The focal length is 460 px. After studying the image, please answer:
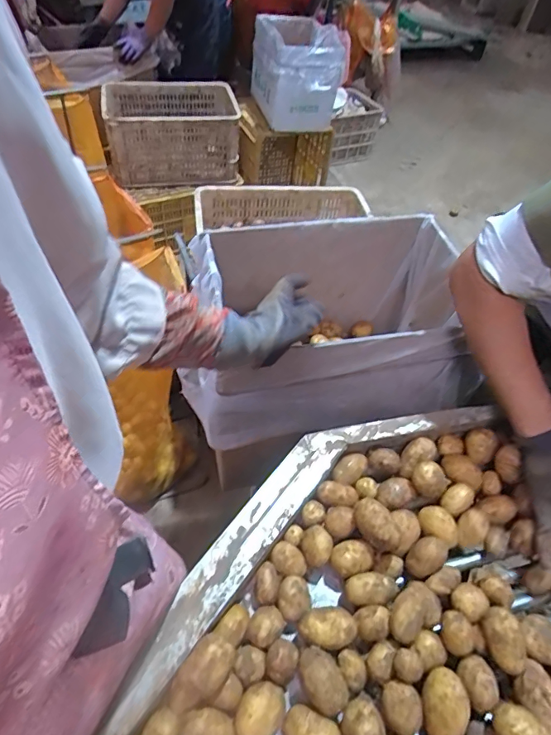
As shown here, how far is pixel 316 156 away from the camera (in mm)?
2126

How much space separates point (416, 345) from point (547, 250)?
0.623 feet

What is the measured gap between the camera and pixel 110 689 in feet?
1.189

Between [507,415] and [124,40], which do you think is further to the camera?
[124,40]

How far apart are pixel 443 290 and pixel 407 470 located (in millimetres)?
384

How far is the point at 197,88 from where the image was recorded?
197.0cm

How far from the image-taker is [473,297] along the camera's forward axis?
54.3 cm

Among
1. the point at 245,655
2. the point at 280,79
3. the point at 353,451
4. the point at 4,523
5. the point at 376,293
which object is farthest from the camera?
the point at 280,79

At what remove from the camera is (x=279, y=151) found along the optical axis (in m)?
2.332

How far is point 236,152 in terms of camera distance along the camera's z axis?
1919 mm

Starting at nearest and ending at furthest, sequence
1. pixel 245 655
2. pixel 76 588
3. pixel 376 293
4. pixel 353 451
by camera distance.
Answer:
pixel 76 588
pixel 245 655
pixel 353 451
pixel 376 293

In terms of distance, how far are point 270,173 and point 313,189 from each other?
1027 millimetres

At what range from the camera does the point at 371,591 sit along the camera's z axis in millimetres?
490

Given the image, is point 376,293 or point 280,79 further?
point 280,79

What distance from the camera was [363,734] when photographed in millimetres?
404

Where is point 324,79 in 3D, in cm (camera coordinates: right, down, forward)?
(18.5, -108.1, 172.5)

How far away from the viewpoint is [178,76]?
78.86 inches

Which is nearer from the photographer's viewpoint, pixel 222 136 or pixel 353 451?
pixel 353 451

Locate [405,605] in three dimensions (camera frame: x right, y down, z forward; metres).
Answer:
(0.133, 0.242, 0.468)

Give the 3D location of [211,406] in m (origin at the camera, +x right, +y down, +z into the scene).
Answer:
(-0.091, 0.056, 0.651)

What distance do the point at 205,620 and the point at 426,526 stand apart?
10.70 inches

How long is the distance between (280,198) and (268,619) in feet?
4.054

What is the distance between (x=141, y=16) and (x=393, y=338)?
1.998 meters
